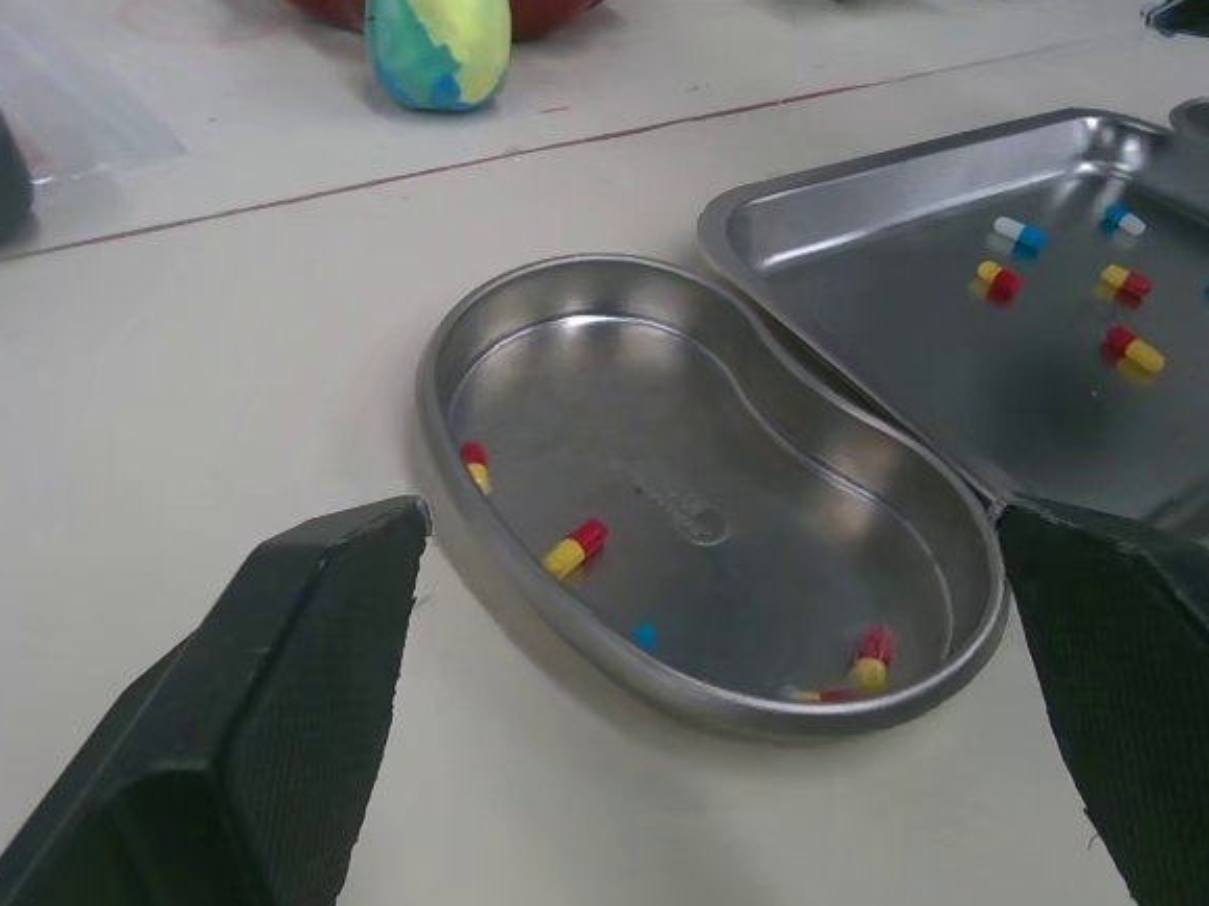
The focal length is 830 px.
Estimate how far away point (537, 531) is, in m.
0.21
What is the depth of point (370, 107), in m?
0.38
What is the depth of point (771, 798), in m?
0.17
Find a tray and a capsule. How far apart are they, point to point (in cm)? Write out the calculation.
Tray: pixel (779, 525), depth ≈ 22.6 cm
Capsule: pixel (1124, 341), depth ≈ 30.7 cm
Gap across the image ≈ 15.6 cm
Depth gap = 30.7 - 22.6 = 8.1 cm
Straight-line distance = √(gap across the image² + depth gap²) = √(15.6² + 8.1²) = 17.6 cm
